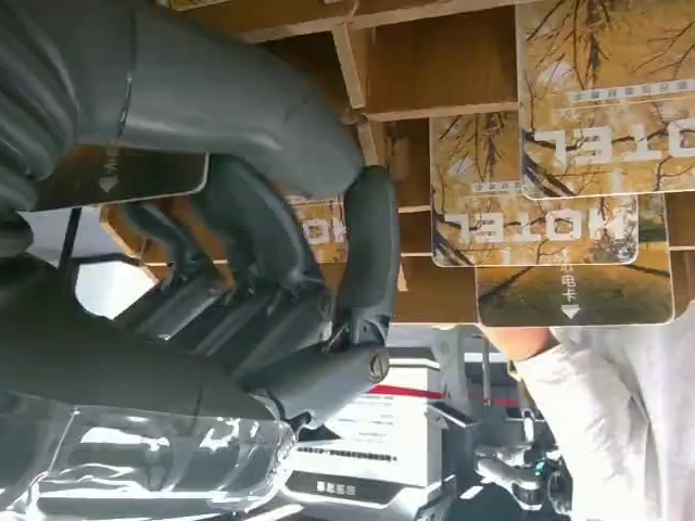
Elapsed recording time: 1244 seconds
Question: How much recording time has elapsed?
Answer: The elapsed recording time is 1244 seconds.

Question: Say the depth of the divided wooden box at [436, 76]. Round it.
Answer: Approx. 13 centimeters

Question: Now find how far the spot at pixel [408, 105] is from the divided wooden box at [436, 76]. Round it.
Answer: Approx. 1 centimeter

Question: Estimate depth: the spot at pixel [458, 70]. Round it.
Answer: Approx. 13 centimeters

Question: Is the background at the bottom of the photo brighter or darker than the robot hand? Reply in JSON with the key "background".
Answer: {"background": "brighter"}

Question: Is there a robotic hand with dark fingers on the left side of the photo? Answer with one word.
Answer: Yes

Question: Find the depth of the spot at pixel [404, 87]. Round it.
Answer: Approx. 13 centimeters

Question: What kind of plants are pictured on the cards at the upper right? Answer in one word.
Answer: Trees

